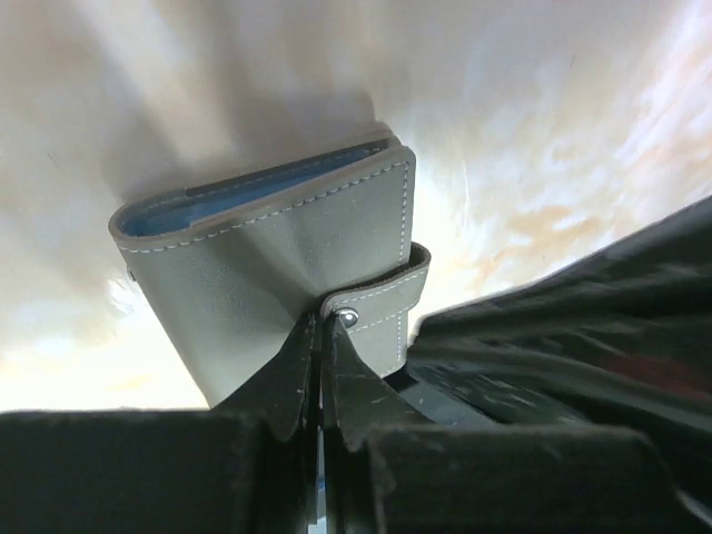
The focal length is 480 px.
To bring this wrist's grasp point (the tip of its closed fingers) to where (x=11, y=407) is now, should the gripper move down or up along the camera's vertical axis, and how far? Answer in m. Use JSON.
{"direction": "down", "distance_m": 0.027}

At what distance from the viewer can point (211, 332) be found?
5.31 inches

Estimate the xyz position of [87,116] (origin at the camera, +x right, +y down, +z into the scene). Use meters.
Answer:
(-0.056, -0.032, 0.096)

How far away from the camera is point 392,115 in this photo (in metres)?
0.13

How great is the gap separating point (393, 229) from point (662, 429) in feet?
0.27

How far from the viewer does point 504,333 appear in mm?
85

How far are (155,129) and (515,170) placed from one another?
11.3 centimetres

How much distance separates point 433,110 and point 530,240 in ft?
0.28

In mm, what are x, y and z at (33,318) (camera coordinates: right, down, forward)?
(-90, 14, 127)

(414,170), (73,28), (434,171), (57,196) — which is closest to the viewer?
(73,28)

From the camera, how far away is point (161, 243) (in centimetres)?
10.9

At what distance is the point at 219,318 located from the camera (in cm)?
13.2

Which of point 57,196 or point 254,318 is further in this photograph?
point 254,318

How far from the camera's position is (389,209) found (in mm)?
132

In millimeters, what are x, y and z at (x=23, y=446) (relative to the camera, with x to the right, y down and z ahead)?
(-22, 12, 31)

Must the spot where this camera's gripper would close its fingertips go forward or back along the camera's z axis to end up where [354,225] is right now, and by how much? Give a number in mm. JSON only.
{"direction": "back", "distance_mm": 19}

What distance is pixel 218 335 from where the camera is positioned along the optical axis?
0.449 feet

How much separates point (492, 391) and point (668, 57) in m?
0.13

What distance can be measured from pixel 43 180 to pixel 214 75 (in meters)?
0.04

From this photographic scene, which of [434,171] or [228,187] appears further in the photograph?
[434,171]

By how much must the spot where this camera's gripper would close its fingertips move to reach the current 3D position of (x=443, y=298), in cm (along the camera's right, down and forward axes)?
(4.7, -0.6, 5.2)

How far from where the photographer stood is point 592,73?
0.472 ft

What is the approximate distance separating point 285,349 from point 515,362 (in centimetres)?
5.3

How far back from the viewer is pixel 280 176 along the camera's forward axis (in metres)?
0.12

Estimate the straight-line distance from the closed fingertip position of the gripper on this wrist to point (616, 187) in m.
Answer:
0.13

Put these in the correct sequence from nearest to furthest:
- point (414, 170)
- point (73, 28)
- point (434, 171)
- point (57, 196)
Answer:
point (73, 28)
point (57, 196)
point (414, 170)
point (434, 171)
